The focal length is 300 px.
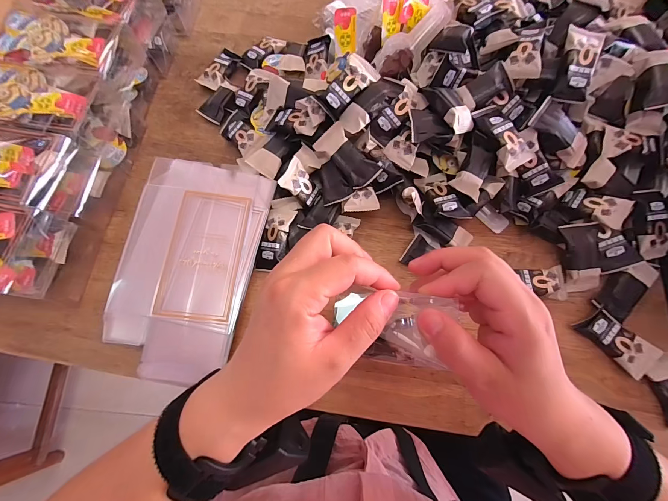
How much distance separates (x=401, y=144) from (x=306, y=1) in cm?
34.7

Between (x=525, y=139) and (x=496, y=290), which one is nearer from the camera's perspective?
(x=496, y=290)

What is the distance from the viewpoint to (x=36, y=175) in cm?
30.5

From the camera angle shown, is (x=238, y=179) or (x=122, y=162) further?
(x=122, y=162)

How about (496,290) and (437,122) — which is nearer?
(496,290)

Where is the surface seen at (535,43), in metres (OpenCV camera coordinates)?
(0.218, -0.225, 0.320)

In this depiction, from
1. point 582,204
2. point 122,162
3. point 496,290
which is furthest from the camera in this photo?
point 122,162

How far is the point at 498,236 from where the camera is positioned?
36.1 centimetres

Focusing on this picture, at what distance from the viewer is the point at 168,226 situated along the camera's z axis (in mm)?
327

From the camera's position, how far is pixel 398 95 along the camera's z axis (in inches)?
12.83

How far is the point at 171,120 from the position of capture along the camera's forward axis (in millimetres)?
419

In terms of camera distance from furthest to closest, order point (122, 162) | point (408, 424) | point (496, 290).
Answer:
point (122, 162) > point (408, 424) > point (496, 290)

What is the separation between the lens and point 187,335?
0.30 m

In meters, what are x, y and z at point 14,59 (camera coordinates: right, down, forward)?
(-0.368, -0.220, 0.341)

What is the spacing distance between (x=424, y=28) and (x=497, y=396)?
0.40m

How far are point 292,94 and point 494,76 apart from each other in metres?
0.23

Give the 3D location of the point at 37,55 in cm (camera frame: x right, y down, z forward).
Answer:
(-34.1, -22.4, 34.0)

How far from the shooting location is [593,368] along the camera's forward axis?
31.5 cm

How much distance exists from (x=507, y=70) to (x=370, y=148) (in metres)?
0.17

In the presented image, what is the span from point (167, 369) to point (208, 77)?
1.289 ft

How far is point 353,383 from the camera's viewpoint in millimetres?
313

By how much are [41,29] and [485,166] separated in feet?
1.77

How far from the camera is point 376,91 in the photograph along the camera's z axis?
32.6 cm
